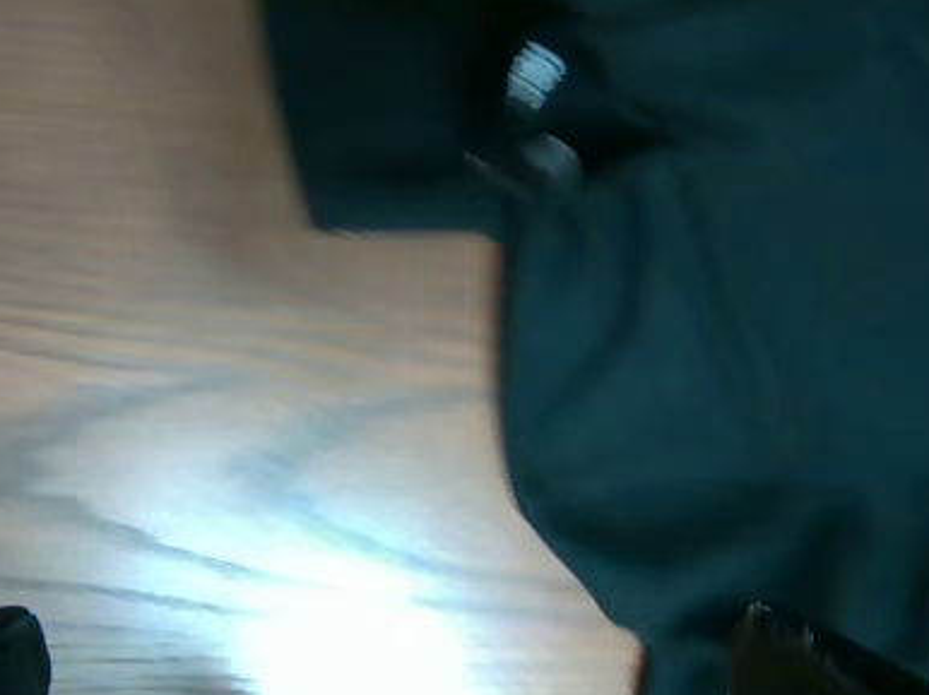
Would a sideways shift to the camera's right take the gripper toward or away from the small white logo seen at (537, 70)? toward
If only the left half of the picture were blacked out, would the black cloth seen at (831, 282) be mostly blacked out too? no
